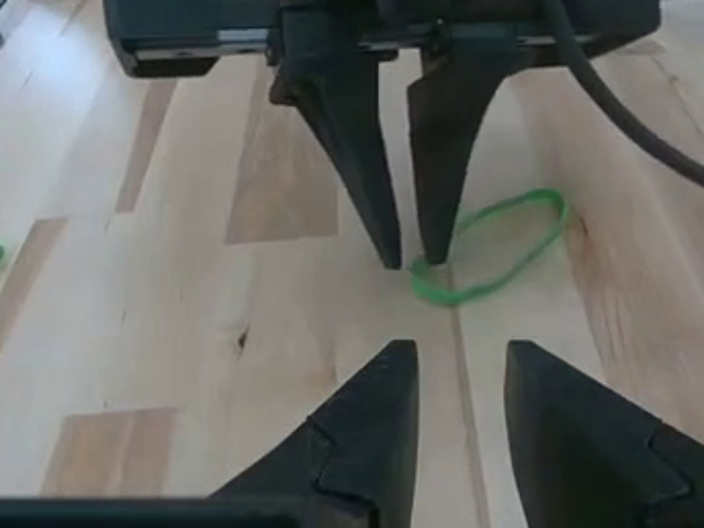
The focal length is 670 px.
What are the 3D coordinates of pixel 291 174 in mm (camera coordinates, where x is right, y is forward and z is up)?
(-27, 303, 40)

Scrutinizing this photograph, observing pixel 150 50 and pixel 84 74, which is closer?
pixel 150 50

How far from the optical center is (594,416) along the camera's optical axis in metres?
0.076

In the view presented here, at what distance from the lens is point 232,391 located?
0.231 meters

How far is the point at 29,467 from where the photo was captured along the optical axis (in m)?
0.221

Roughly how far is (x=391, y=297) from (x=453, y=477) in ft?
0.239

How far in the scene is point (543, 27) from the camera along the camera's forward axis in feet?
0.761

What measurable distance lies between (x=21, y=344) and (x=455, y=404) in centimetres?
16.0

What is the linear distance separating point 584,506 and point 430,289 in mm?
179

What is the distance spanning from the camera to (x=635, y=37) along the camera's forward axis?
231 mm

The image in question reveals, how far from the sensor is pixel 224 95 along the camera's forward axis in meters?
0.355

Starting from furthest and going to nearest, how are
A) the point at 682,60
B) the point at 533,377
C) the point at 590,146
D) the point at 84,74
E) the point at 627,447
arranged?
the point at 84,74
the point at 682,60
the point at 590,146
the point at 533,377
the point at 627,447

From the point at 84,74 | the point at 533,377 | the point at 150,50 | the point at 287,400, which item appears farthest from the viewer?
the point at 84,74

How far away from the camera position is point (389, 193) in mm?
229

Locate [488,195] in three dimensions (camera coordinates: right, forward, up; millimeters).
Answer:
(58, 280, 29)

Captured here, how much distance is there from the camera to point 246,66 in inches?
14.65

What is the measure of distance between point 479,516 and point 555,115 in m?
0.197

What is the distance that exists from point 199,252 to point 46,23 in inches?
10.15

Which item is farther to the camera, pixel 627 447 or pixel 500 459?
pixel 500 459

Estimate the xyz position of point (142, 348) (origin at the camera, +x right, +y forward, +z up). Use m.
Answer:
(-0.075, 0.247, -0.031)

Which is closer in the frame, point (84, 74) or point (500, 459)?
point (500, 459)

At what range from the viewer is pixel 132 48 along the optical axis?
0.657 feet

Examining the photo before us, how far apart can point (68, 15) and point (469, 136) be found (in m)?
0.330
